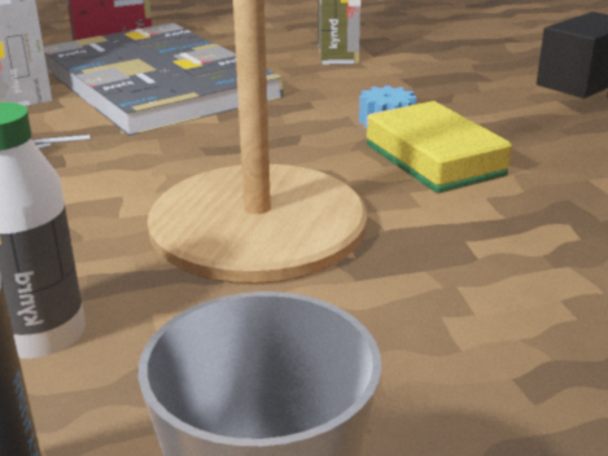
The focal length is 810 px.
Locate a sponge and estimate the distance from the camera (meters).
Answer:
(438, 147), 0.590 meters

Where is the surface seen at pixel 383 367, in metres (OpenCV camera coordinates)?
(0.040, 0.071, 0.416)

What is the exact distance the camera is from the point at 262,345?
32.8 cm

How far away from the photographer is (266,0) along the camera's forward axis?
107.5 centimetres

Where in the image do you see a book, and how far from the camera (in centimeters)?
(151, 77), 75.0 centimeters

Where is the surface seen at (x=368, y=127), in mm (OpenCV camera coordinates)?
(51, -80, 649)

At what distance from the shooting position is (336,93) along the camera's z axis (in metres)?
0.765

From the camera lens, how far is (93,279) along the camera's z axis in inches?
19.29

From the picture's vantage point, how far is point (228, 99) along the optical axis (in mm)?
726

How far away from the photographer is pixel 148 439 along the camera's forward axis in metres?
0.371

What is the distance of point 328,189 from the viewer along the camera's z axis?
1.840 ft

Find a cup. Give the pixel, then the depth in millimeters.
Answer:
(262, 394), 336 millimeters

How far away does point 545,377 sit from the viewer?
1.341 ft
